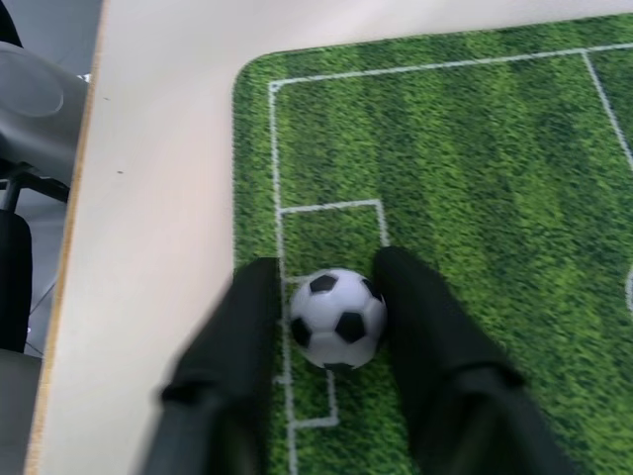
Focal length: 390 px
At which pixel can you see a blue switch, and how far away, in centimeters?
not in frame
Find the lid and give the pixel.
not in frame
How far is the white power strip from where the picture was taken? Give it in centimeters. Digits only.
no white power strip in view
Checking: how far is the point at <159, 73> from the point at <362, 407>? Give it in centimeters. Digits only.
13.1
Point to the soccer ball.
<338, 318>
